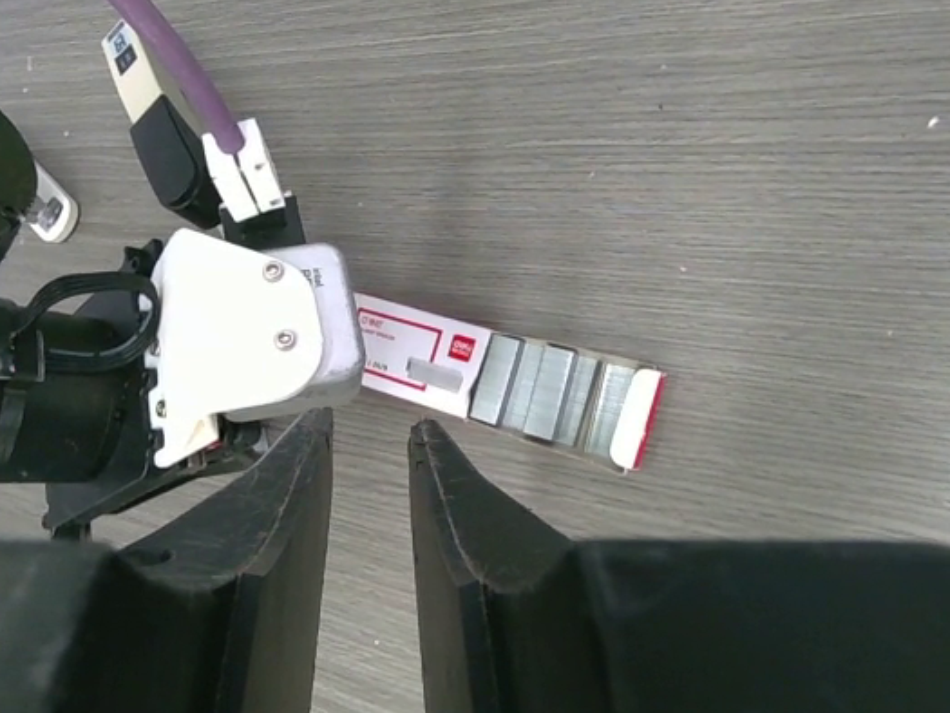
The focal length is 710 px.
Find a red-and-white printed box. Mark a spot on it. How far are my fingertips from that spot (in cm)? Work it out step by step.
Where the fingertips would meet: pixel (367, 432), depth ≈ 14.9 cm
Red-and-white printed box: pixel (424, 357), depth ≈ 29.8 cm
Ahead = object depth - fingertip depth = 29.8 - 14.9 = 14.9 cm
Right of the fingertips ≈ 2.1 cm
Down from the fingertips ≈ -1.3 cm
Distance = √(ahead² + right² + down²) = √(14.9² + 2.1² + (-1.3)²) = 15.1 cm
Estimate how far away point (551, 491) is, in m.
0.28
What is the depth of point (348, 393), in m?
0.19
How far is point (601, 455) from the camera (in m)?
0.27
